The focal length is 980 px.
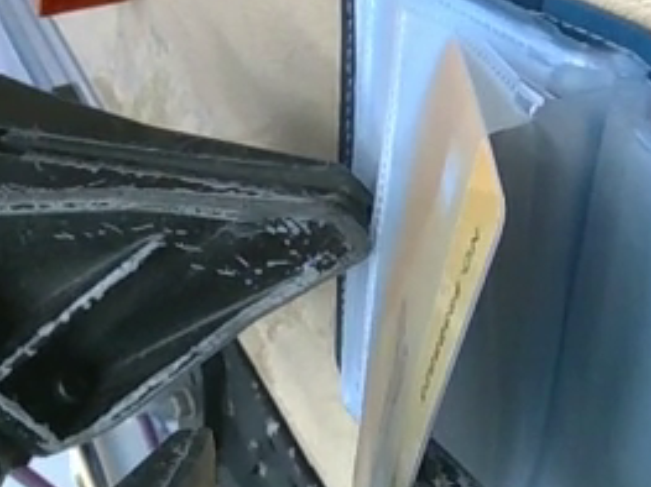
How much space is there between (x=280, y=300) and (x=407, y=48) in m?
0.052

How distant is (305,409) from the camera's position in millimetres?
290

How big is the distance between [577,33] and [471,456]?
7.6 cm

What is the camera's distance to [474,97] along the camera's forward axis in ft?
0.422

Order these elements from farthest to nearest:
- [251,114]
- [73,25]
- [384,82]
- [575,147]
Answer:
[73,25] → [251,114] → [384,82] → [575,147]

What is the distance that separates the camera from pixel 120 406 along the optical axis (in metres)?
0.194

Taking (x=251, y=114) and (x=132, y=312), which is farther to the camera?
(x=251, y=114)

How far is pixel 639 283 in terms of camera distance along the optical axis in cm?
12.3

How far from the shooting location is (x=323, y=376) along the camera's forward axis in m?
0.267

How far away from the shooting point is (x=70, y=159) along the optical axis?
0.573 ft

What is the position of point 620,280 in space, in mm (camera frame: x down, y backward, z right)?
(5, -127, 38)

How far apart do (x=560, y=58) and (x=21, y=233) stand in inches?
4.02

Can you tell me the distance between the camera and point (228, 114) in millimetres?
280

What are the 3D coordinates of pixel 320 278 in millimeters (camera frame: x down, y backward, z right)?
(6, -177, -1)

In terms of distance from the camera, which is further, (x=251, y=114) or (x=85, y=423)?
(x=251, y=114)

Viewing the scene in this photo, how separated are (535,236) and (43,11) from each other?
238 mm

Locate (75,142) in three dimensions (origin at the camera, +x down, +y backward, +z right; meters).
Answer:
(-0.018, -0.178, -0.045)

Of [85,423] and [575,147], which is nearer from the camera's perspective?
[575,147]

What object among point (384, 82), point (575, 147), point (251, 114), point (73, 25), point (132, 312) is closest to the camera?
point (575, 147)

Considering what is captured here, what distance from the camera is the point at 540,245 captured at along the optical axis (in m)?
0.139

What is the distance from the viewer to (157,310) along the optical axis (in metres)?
0.186

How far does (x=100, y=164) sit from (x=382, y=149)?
0.164ft
